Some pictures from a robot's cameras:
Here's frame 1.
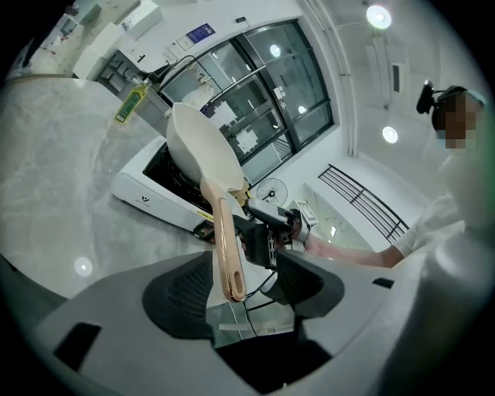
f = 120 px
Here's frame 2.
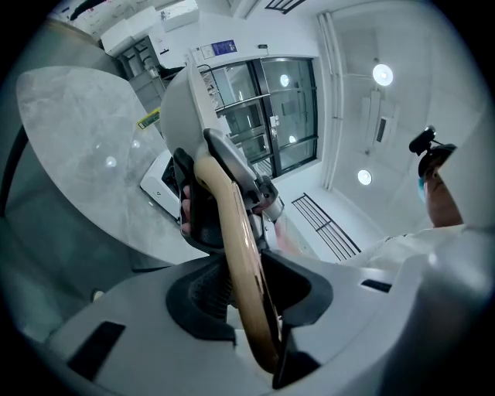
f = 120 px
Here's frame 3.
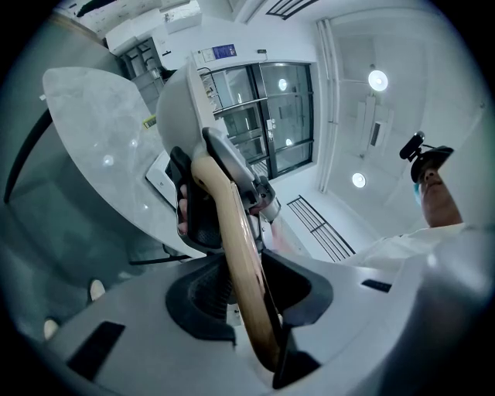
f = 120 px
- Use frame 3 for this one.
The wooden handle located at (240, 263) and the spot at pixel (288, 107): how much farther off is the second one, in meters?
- Roughly 2.86 m.
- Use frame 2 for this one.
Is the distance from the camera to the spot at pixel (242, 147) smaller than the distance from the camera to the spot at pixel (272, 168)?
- Yes
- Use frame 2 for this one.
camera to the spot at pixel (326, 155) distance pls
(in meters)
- I'd estimate 3.78 m.
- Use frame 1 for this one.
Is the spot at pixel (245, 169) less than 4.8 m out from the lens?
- Yes
